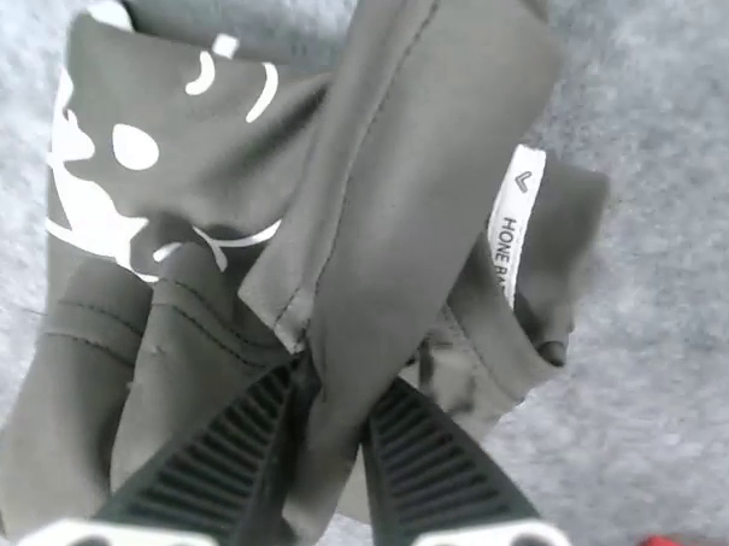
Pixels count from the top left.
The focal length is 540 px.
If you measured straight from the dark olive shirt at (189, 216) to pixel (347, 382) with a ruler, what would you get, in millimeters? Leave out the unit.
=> 66
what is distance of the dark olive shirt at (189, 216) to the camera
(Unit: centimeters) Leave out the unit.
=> 14.6
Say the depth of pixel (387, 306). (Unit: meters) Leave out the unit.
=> 0.110
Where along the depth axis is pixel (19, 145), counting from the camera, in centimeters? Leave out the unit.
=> 16.0
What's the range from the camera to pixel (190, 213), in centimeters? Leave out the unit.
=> 14.6
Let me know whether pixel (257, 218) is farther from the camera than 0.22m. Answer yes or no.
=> No
